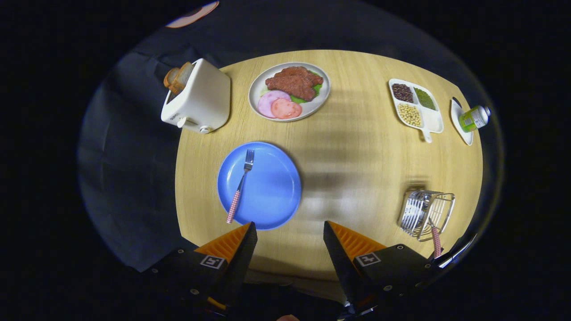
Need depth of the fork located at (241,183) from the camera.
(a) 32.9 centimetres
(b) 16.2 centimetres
a
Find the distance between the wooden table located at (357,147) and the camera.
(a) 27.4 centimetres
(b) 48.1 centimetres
a
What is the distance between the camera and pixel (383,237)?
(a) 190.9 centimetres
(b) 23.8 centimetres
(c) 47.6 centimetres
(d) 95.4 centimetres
b
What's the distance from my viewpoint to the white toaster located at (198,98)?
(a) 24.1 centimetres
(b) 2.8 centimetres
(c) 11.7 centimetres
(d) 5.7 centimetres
a
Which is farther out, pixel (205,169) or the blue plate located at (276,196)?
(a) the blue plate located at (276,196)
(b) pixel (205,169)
b
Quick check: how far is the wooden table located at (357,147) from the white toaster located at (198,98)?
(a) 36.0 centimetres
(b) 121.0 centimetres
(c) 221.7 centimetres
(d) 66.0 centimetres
a
